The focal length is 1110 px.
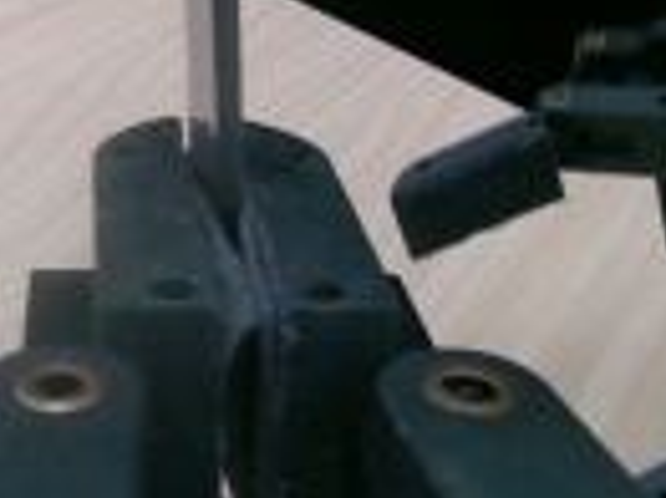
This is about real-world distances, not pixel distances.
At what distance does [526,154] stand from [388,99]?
23.8 centimetres

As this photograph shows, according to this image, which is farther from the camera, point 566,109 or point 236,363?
point 566,109

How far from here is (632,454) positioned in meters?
0.369

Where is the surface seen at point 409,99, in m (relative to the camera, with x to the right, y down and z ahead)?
(0.032, -0.067, 0.505)

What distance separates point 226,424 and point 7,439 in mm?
22

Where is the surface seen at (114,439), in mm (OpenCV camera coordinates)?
(-13, 11, 66)

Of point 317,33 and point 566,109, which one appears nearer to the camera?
point 566,109

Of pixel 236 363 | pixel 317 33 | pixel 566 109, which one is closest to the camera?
pixel 236 363

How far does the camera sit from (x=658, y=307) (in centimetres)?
43.4

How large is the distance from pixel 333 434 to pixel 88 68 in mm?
394

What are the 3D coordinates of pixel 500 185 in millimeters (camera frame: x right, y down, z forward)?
(37, -15, 270)

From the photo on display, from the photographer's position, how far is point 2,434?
65mm

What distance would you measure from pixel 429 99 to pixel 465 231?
0.796ft

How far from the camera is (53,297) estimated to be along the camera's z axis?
89 mm

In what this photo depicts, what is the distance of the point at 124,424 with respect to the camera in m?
0.067

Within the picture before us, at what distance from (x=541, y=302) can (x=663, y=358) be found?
0.140 ft

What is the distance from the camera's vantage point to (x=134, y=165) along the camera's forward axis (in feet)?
0.345

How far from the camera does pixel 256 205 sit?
96mm

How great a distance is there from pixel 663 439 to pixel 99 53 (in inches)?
10.23

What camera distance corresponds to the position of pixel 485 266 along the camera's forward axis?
0.422 metres

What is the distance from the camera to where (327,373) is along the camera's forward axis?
8.2 cm

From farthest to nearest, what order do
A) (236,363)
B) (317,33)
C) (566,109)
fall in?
(317,33), (566,109), (236,363)
